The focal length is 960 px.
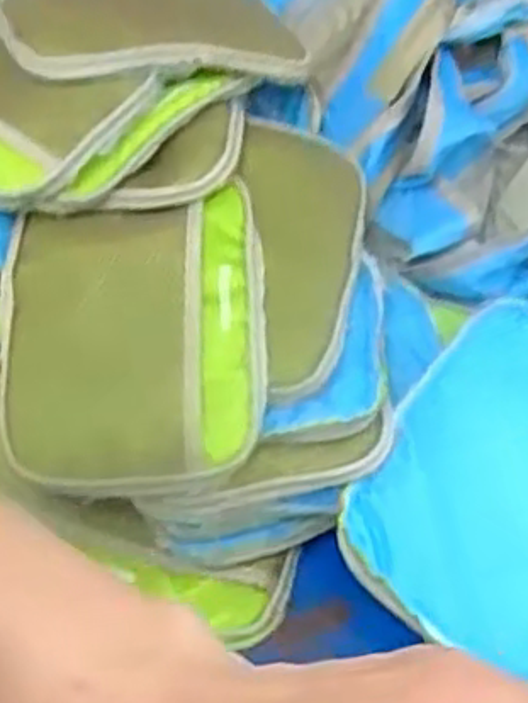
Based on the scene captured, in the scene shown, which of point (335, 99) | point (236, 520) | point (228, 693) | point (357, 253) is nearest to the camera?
point (228, 693)

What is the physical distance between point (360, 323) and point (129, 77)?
18.2 cm

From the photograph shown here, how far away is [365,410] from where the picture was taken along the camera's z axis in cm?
49.1

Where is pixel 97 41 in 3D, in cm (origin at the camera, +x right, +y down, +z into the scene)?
(-9.0, -16.8, 50.7)

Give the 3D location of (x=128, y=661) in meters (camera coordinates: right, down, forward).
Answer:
(-0.036, 0.083, 0.258)

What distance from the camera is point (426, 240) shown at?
57.8 centimetres

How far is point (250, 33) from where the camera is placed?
1.817 ft

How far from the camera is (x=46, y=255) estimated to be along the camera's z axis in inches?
20.10

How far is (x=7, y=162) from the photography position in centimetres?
49.5

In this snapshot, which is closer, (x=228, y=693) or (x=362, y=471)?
(x=228, y=693)

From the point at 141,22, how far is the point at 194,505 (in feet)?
0.856

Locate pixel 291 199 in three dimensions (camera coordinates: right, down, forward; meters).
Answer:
(0.016, -0.092, 0.576)

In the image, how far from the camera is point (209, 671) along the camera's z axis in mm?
255

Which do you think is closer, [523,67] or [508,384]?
[508,384]

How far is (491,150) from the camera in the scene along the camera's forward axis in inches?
24.98

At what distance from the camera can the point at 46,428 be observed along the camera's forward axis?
523 mm

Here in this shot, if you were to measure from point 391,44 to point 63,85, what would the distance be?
8.93 inches

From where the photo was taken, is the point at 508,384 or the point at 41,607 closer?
the point at 41,607

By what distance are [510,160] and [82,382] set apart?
1.063 ft

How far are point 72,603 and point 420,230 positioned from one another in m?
0.370

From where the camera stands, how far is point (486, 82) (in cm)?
64.5

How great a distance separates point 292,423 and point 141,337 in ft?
0.301

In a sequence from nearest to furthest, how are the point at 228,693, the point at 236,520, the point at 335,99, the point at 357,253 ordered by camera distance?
the point at 228,693 < the point at 236,520 < the point at 357,253 < the point at 335,99
